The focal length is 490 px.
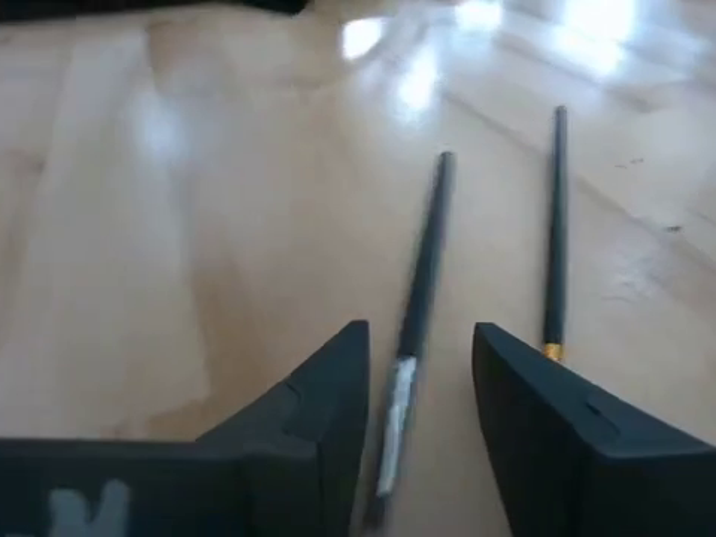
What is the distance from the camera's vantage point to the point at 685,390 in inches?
3.99

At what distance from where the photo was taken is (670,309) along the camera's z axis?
11.2 cm

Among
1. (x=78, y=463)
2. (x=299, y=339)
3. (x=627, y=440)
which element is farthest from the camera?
(x=299, y=339)

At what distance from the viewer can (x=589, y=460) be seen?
0.059 m

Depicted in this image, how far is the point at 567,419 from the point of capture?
64 mm

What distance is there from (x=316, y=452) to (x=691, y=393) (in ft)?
0.296

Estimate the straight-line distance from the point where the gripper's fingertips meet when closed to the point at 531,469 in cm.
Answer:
3.8

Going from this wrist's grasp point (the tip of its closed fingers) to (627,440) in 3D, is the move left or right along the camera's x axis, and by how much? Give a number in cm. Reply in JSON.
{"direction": "right", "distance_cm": 1.7}

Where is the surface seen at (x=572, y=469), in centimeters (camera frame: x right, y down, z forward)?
(2.9, 2.7, 6.3)

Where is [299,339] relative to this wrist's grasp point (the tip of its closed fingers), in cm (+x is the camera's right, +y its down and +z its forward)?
(-2.9, -0.3, 0.0)

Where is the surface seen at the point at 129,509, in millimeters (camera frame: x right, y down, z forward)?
(-16, 17, 35)

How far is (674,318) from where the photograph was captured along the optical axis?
4.48 inches

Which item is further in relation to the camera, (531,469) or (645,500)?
(531,469)

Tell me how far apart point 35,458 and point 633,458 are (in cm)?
5.7

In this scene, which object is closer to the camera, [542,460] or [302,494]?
[302,494]

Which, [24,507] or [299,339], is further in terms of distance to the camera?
[299,339]

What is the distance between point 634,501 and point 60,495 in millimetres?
54

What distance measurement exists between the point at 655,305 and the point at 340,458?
3.44 inches

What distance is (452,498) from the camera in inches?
3.25

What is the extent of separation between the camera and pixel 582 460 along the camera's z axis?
0.197 feet

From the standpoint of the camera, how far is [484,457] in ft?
0.294

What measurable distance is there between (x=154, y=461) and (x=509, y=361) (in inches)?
2.52

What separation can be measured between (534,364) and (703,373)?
5.4cm

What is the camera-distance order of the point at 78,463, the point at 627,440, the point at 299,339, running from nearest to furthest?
the point at 78,463
the point at 627,440
the point at 299,339

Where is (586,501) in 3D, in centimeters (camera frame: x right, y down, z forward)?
(2.9, 3.0, 5.9)

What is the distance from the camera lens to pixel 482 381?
0.095 m
